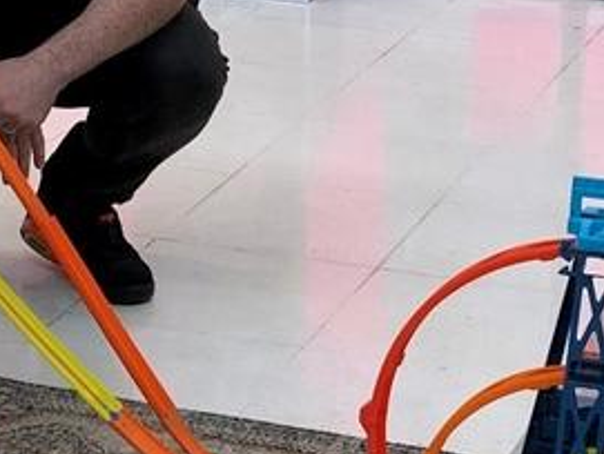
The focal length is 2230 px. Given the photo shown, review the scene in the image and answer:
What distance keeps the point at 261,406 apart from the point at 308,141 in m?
1.07

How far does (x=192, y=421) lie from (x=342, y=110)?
1329 mm

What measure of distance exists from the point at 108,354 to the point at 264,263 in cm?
39

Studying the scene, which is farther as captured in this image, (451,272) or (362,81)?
(362,81)

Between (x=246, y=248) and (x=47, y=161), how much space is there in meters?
0.32

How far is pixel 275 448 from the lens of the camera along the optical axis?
2567 mm

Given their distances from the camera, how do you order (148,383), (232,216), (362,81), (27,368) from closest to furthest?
(148,383), (27,368), (232,216), (362,81)

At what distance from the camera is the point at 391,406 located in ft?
8.92

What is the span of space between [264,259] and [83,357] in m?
0.43

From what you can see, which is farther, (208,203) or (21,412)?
(208,203)

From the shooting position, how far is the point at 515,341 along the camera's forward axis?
115 inches

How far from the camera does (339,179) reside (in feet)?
11.6

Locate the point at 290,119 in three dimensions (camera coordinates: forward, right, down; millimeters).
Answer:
(3809, -19, -185)

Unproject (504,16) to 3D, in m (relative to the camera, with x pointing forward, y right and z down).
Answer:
(4.52, 0.41, -0.43)

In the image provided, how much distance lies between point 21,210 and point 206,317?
51 centimetres

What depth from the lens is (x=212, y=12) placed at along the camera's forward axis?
4471 mm

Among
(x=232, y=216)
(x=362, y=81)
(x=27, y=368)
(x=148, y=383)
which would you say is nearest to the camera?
(x=148, y=383)

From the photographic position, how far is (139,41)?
2974mm

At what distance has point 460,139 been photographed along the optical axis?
3.73 metres

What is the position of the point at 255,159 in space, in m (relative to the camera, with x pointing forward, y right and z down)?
(3.61, -0.08, -0.11)

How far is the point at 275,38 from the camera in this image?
4304 mm

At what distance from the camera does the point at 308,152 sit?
3.65 meters
